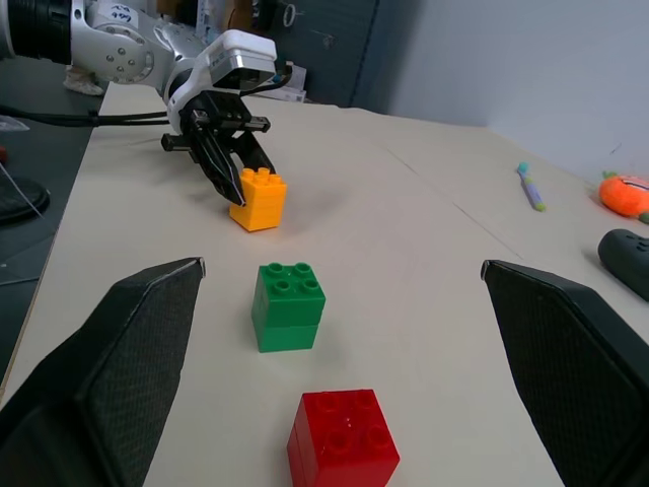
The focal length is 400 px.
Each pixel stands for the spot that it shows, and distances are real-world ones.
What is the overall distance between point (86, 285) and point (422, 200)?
35.3cm

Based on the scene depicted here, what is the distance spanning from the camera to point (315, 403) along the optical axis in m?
0.16

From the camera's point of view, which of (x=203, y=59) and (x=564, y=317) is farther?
(x=203, y=59)

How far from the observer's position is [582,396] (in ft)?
0.21

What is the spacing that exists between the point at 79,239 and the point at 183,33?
205 millimetres

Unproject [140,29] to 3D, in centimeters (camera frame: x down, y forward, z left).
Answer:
(-17.5, 32.8, 14.7)

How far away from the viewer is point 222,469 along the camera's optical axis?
16.3cm

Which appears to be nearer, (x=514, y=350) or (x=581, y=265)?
(x=514, y=350)

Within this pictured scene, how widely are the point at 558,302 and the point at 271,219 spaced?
0.27m

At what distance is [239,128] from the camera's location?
0.35 meters

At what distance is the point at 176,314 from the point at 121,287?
0.045 feet

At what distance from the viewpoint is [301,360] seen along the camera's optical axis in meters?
0.22

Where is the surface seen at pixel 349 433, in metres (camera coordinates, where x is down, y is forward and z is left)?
(0.071, 0.148, -0.011)

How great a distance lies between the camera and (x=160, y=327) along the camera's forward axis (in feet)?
0.24

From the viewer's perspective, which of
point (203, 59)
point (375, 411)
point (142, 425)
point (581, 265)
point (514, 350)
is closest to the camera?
point (142, 425)

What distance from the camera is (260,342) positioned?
22.1 cm

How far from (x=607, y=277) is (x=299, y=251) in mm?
318

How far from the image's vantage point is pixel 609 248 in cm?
41.0

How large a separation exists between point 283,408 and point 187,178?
25.7 cm

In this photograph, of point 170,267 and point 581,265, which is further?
point 581,265

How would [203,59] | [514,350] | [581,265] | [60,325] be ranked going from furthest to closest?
[581,265]
[203,59]
[60,325]
[514,350]

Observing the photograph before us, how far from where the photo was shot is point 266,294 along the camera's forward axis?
0.21m

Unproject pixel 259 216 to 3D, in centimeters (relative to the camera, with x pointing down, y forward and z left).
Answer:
(-2.0, 31.3, 4.7)
